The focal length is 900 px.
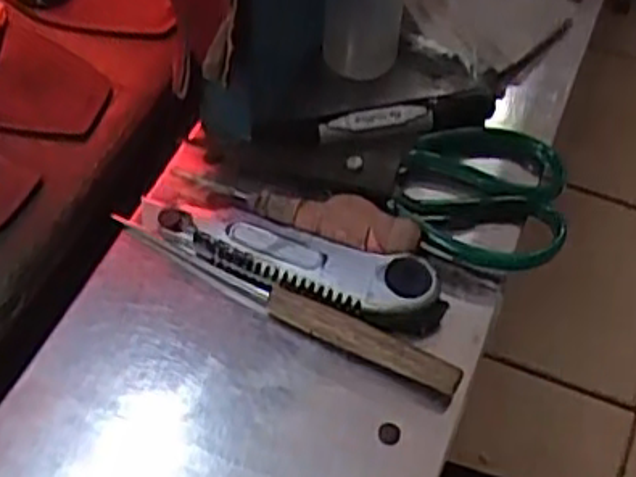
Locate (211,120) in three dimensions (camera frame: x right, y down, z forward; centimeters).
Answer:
(-6.2, -7.0, 53.2)

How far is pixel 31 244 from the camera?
516mm

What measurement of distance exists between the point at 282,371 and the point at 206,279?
0.068m

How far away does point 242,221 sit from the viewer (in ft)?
1.574

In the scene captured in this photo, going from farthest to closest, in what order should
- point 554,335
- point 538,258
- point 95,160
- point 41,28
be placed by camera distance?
1. point 554,335
2. point 41,28
3. point 95,160
4. point 538,258

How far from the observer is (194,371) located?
17.26 inches

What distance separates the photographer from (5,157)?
0.550 meters

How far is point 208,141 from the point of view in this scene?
0.533 m

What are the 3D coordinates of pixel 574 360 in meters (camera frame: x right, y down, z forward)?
(0.557, 0.264, 1.959)

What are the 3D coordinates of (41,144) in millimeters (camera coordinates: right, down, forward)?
(-169, -58, 555)

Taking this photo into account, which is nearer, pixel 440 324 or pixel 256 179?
pixel 440 324

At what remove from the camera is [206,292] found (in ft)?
1.552

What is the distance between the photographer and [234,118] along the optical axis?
52.3 centimetres

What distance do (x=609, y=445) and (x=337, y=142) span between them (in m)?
0.922

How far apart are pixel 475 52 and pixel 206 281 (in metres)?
0.251

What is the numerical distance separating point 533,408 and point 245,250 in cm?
91.7

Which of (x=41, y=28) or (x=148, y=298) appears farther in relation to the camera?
(x=41, y=28)

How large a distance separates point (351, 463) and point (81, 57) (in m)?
0.340

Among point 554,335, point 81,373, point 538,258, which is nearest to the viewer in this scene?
point 81,373

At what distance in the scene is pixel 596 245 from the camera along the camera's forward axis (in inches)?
70.70

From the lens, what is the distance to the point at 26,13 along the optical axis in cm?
62.3

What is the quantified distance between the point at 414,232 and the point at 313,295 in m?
0.065
